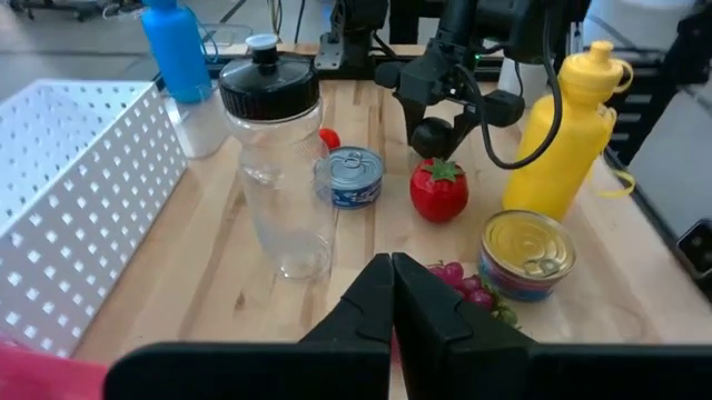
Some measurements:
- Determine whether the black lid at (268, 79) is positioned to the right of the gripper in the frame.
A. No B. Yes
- A.
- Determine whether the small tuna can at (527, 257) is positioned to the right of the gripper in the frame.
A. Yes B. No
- A.
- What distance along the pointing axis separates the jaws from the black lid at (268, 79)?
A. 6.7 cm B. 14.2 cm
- B.
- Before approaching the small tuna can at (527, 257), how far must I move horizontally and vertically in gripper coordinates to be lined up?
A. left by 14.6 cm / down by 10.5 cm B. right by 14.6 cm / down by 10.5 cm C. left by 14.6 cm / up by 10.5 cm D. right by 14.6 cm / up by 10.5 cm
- B.
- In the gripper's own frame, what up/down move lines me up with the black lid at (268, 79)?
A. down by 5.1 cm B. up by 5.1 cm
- B.
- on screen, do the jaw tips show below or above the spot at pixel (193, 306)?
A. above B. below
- A.
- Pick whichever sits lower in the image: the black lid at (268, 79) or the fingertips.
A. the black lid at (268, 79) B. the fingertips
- B.
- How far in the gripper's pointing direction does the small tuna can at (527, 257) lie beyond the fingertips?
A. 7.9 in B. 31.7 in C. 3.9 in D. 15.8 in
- A.
